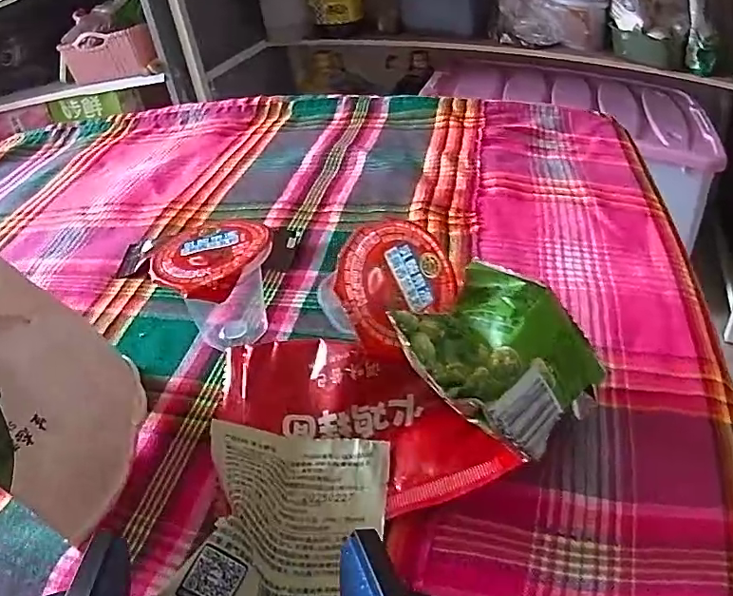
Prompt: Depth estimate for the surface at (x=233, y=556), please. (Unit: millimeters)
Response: 149

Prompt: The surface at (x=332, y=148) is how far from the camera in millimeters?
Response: 366

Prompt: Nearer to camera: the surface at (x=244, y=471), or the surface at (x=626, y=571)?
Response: surface at (x=626, y=571)

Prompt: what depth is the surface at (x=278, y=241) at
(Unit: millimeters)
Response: 285

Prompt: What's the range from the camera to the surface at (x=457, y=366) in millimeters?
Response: 157

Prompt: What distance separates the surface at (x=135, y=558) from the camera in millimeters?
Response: 152

